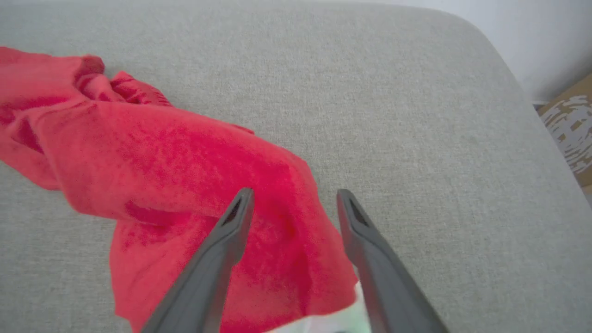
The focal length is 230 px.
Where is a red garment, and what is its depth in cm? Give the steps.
Pixel: (149, 164)
Edge pixels: (115, 302), (205, 116)
Size in the image = sqrt((205 - 115)**2 + (302 - 116)**2) = 207 px
Physical size ~ 11.4 cm
Distance from the camera = focal length * physical size / size in the image = 230 * 11.4 / 207 = 12.7 cm
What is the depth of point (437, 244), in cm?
15.2
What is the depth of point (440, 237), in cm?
15.4
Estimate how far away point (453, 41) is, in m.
0.27
